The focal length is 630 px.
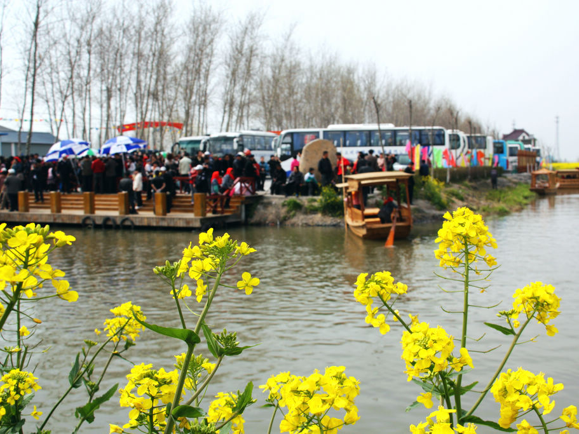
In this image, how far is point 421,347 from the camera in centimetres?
214

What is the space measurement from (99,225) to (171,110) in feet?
92.1

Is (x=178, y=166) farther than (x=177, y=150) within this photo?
No

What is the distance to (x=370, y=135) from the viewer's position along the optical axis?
36511 mm

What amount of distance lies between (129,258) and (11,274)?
12806 mm

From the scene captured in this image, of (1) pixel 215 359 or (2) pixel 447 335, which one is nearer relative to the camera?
(2) pixel 447 335

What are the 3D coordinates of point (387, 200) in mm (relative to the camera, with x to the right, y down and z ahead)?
(2696, -456, 17258)

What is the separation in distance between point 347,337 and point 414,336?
5.84 meters

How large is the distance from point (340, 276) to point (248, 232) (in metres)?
8.00

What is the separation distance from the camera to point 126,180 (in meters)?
21.0

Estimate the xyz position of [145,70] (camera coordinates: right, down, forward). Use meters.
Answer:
(-10.32, -10.50, 44.63)

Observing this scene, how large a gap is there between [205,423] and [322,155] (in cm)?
2241

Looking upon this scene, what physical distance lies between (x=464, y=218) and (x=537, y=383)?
2.53ft

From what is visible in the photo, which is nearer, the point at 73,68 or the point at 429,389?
the point at 429,389

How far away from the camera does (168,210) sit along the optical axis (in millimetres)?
20716

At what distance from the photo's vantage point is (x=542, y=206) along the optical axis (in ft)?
99.4

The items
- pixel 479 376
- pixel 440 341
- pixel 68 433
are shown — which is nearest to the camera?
pixel 440 341

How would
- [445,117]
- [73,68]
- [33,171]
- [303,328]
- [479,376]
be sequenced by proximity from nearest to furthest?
[479,376] → [303,328] → [33,171] → [73,68] → [445,117]

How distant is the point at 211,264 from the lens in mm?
2392

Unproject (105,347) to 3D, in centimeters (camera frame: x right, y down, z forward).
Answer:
(-221, 158, 751)

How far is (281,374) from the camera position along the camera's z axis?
234 cm

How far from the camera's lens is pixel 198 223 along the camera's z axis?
19320 millimetres

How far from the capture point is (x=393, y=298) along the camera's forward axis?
10218 millimetres
